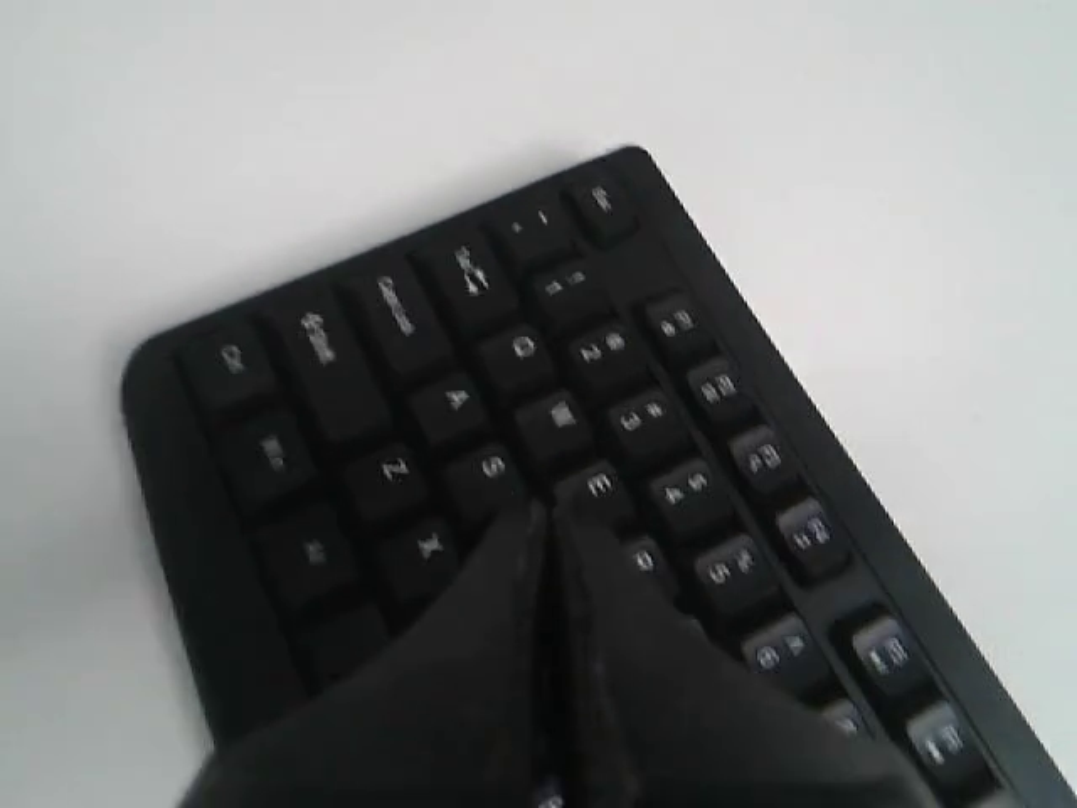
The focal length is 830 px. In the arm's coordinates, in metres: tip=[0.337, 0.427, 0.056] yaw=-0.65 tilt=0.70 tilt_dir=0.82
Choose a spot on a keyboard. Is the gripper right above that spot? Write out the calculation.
Keyboard: at (556, 344)
Spot straight below the gripper: (512, 624)
Error right in the picture: about 0.008 m
Error up in the picture: about 0.061 m
Picture right, in the arm's axes = (cos(yaw), sin(yaw)) = (cos(-0.65), sin(-0.65)) = (0.796, -0.605)
Picture up, in the arm's axes = (-sin(yaw), cos(yaw)) = (0.605, 0.796)
Move = error right * picture right + error up * picture up = 0.008 * (0.796, -0.605) + 0.061 * (0.605, 0.796) = (0.043, 0.044) m
Target = tip + move = (0.337, 0.427) + (0.043, 0.044) = (0.380, 0.471) m
Length of the move = sqrt(0.043^2 + 0.044^2) = 0.062 m
Lined up (within 0.02 m)? 0.062 >= 0.02, so no
